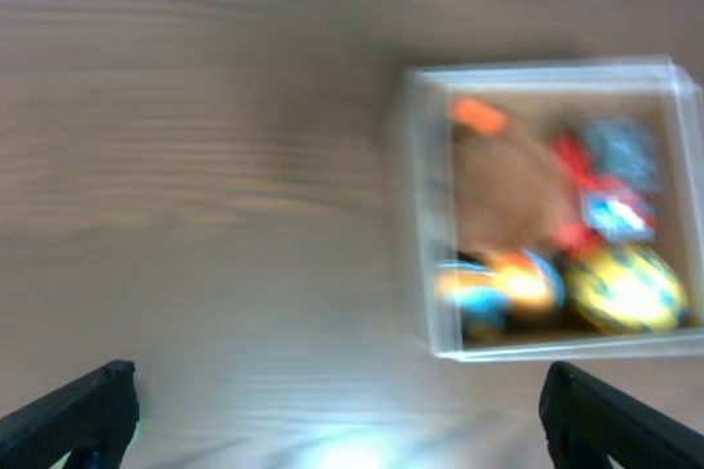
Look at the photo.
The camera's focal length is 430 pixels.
pre-approach TCP alignment for the container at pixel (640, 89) (millimetres; positive means left and up): (-218, +35)
Euclidean distance to the brown plush from fingertips (millimetres): 242
forward distance from the gripper tips along the gripper's axis to the container (millimetres): 242
